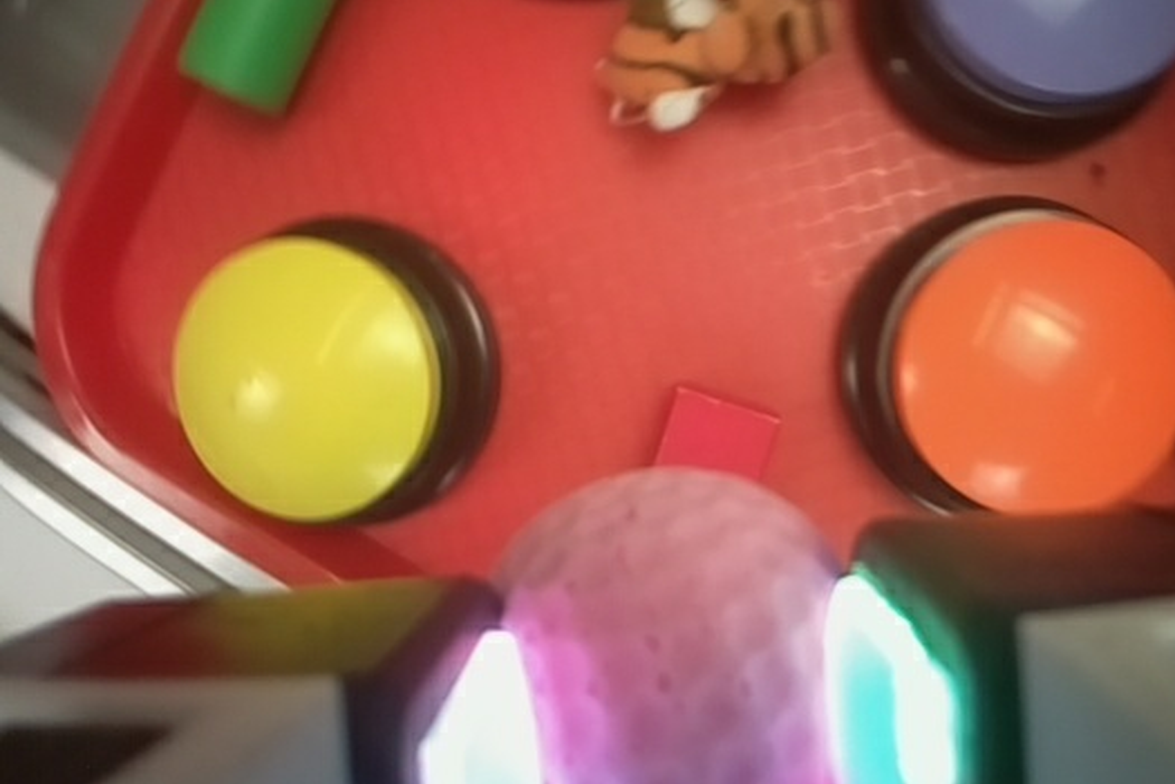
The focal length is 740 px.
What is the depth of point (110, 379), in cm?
20.6
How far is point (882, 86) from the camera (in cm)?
19.1
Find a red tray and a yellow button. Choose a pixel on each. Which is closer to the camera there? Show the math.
Red tray: at (638, 260), depth ≈ 20.0 cm
Yellow button: at (305, 357), depth ≈ 17.5 cm
Compare the depths: 17.5 < 20.0
Closer: yellow button
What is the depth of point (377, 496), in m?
0.182
